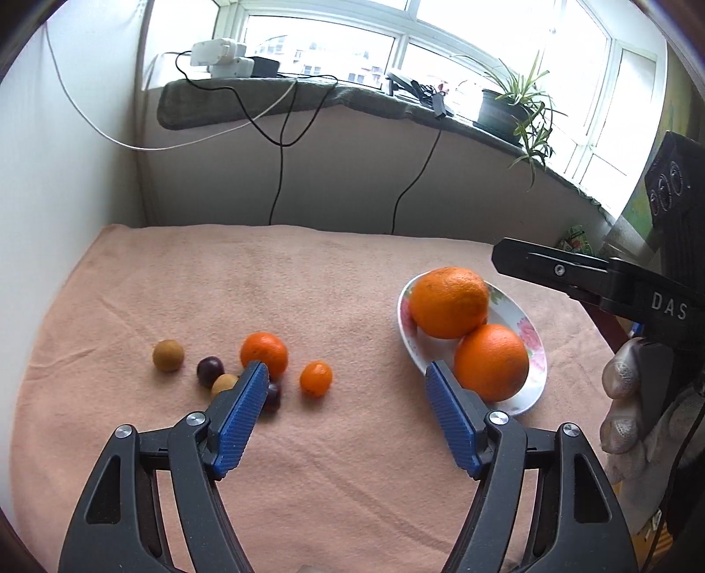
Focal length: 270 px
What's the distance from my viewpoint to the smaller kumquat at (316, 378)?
18.8 centimeters
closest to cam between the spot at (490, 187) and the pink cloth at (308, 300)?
The pink cloth at (308, 300)
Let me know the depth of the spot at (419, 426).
18.9 centimeters
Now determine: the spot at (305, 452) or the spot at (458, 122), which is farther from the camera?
The spot at (458, 122)
